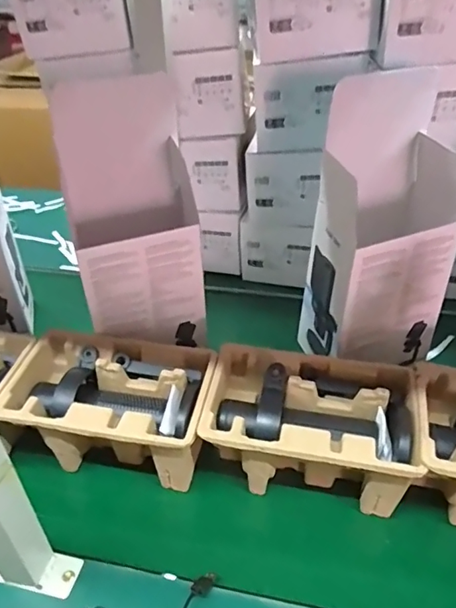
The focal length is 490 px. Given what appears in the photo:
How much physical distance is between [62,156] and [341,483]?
0.500m

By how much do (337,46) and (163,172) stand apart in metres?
0.271

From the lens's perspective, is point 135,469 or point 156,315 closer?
point 135,469

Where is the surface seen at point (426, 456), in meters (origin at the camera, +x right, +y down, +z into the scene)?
(0.190, 0.147, 0.469)

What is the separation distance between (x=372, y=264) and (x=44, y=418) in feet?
1.304

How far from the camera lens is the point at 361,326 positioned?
621mm

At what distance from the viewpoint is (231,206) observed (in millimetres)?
826

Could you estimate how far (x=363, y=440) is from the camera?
0.487 meters

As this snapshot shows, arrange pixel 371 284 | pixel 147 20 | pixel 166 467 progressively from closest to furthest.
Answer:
pixel 166 467 → pixel 371 284 → pixel 147 20

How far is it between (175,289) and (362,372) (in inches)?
9.77

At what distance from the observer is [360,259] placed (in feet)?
1.825

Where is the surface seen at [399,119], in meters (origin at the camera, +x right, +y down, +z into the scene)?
(0.200, -0.214, 0.603)

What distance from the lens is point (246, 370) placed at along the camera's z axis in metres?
0.591

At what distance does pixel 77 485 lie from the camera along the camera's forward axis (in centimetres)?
57.4

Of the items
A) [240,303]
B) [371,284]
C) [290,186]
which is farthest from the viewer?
[240,303]

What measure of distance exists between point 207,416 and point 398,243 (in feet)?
0.940

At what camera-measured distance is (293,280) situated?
0.845 meters

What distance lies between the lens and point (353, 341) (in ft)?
2.073

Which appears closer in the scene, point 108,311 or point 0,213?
point 108,311

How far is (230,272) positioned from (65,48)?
16.20 inches

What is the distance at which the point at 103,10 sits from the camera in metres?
0.694

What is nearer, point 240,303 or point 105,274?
point 105,274

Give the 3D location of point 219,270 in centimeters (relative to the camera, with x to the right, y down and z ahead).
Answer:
(-1.5, -5.6, 86.7)
